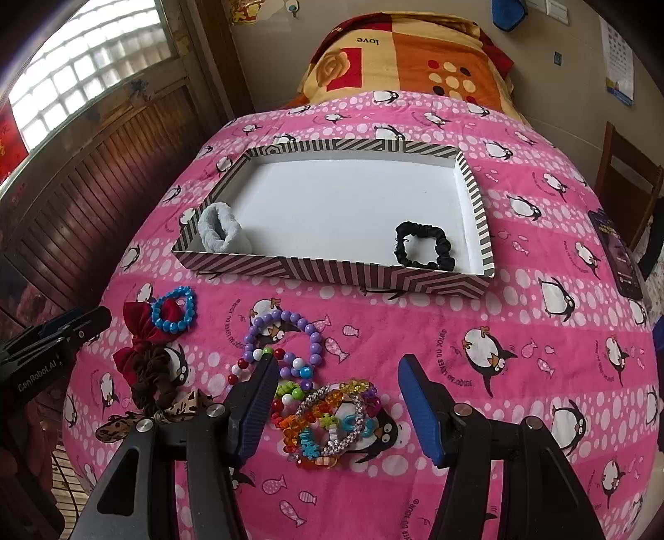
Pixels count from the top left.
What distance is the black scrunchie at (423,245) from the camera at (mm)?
242 mm
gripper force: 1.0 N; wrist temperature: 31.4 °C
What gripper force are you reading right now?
My gripper force reading is 1.0 N.
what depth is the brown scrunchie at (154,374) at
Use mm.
181 mm
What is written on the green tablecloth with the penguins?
The penguin tablecloth is pink, not green.
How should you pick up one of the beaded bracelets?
Grip gently and avoid tugging the string
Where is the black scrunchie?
Inside the striped-rimmed tray
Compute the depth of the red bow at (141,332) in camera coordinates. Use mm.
215 mm
